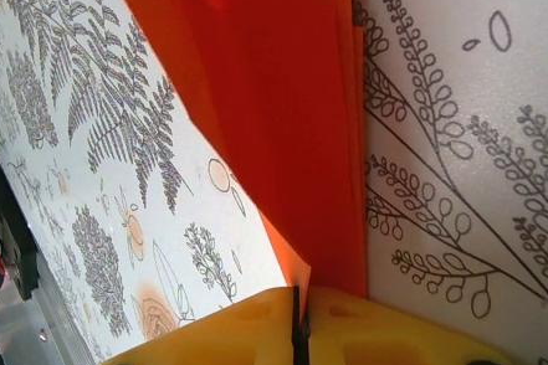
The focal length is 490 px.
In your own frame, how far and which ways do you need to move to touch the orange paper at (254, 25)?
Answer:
Left: 0.7 cm, up: 5.4 cm and forward: 0.2 cm
